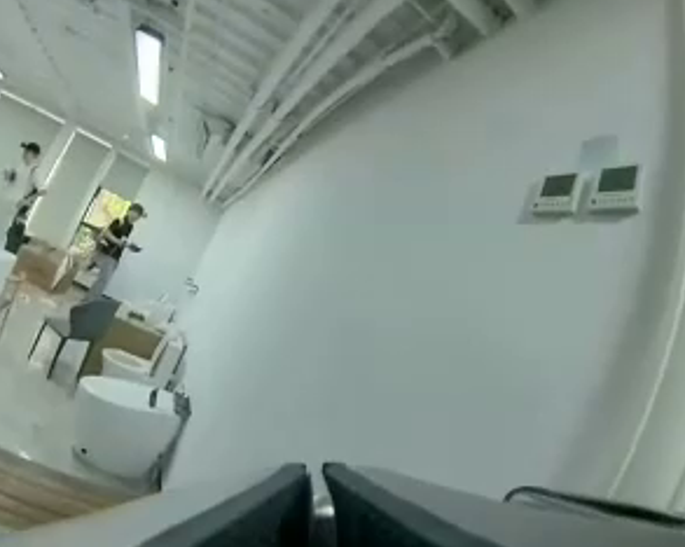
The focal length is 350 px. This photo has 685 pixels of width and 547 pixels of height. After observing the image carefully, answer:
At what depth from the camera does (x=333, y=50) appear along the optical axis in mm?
1456

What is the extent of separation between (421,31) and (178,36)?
75.81 inches

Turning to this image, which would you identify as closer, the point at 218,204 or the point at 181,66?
the point at 181,66

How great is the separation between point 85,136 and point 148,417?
11.305 feet

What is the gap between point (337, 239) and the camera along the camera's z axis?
1.325 m

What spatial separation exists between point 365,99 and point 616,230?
5.677 ft

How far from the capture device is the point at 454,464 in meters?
0.510

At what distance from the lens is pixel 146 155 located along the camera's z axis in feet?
11.785

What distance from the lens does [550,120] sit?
68.7cm

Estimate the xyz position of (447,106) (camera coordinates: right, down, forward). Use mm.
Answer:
(350, -548, 1100)

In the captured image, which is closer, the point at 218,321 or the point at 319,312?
the point at 319,312

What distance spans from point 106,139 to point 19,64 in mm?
1391

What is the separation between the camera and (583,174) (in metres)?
0.560

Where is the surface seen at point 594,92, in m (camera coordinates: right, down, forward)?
(0.515, -0.368, 0.608)

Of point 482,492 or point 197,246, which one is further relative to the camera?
point 197,246

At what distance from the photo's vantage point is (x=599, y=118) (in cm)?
57.8

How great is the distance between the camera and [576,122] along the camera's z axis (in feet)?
2.047

